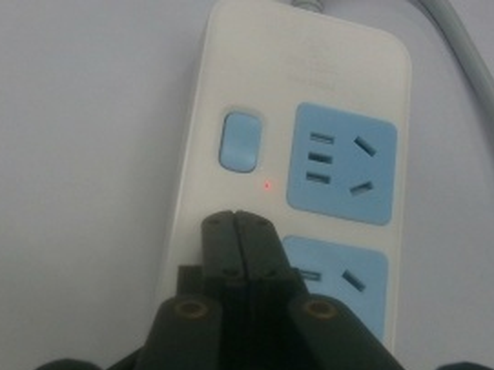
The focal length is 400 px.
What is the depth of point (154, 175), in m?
0.144
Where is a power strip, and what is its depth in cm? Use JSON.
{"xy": [296, 152], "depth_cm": 12.1}
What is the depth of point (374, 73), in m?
0.130
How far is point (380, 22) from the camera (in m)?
0.170
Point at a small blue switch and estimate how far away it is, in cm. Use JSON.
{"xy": [239, 143], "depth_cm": 12.0}
